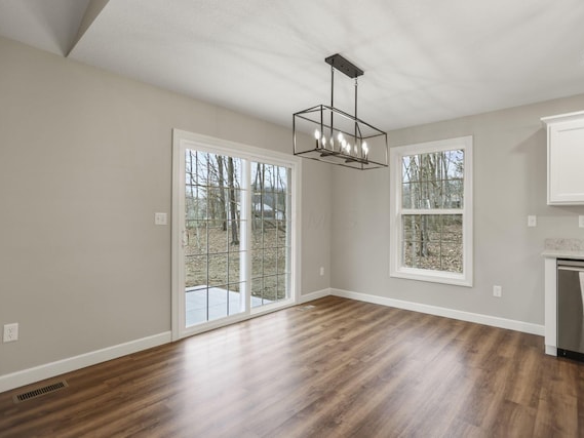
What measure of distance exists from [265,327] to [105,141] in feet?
8.12

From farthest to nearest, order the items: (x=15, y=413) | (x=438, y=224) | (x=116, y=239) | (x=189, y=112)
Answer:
(x=438, y=224) > (x=189, y=112) > (x=116, y=239) > (x=15, y=413)

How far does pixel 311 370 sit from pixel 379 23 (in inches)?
102

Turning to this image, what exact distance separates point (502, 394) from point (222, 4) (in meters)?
3.17

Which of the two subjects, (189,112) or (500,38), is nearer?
(500,38)

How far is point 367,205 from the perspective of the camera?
16.0 feet

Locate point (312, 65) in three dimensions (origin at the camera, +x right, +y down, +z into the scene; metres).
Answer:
(0.17, -1.28, 2.71)

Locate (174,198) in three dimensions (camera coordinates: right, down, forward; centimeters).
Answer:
(-118, -21, 329)

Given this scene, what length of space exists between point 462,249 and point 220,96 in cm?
341

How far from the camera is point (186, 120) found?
3.40 m

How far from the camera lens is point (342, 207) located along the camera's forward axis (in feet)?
16.9

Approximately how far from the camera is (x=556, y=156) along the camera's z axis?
10.4ft

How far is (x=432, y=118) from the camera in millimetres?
4112

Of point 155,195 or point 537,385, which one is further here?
point 155,195

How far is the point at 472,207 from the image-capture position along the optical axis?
13.0ft

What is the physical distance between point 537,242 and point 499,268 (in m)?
0.47

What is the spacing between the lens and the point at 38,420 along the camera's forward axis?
1991mm

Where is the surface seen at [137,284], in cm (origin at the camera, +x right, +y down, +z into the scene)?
(-144, 61, 304)

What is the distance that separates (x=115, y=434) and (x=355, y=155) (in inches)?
101

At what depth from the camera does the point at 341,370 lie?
2653mm

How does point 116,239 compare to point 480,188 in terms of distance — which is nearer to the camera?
point 116,239

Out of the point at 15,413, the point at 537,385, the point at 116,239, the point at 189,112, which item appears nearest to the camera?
the point at 15,413

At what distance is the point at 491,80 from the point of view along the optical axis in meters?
3.00
